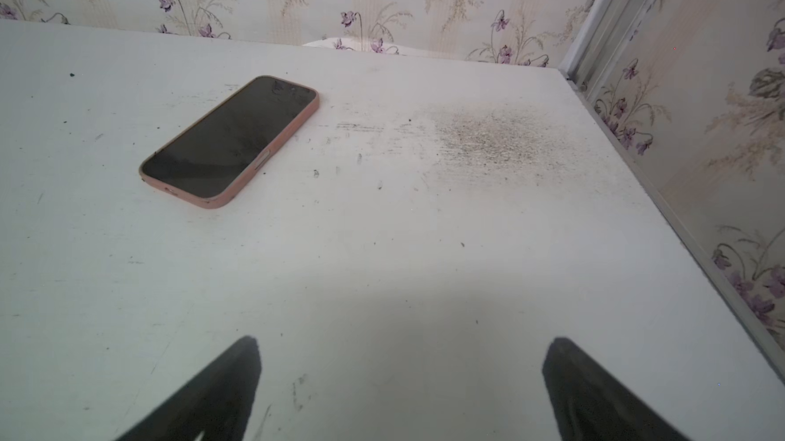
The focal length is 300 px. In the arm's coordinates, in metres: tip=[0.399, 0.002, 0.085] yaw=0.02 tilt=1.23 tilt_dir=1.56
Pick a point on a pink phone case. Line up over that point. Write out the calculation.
Pink phone case: pixel (215, 201)
Where the gripper would land: (384, 403)
Offset right in the image ≈ -0.125 m
Offset up in the image ≈ 0.112 m
Image right, in the arm's axes = (cos(yaw), sin(yaw)) = (cos(0.02), sin(0.02)) = (1.000, 0.020)
Image up, in the arm's axes = (-sin(yaw), cos(yaw)) = (-0.020, 1.000)
Move = offset right × image right + offset up × image up = -0.125 × (1.000, 0.020) + 0.112 × (-0.020, 1.000) = (-0.127, 0.110) m
Target = tip + move = (0.399, 0.002) + (-0.127, 0.110) = (0.272, 0.112) m
Distance to move = √((-0.127)² + 0.110²) = 0.168 m
Lined up before moving (within 0.02 m)? 0.168 ≥ 0.02, so no
